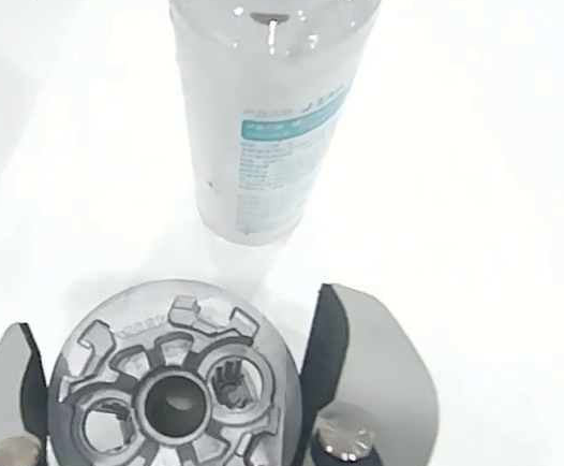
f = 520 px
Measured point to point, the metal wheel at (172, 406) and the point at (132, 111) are 12.6cm apart.
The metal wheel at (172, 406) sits 10.0cm from the camera.
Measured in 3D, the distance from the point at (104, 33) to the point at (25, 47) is 3.2cm.
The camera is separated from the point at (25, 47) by 19.6cm.
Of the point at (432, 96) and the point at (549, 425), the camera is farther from the point at (432, 96).
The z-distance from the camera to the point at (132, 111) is 19.2cm.
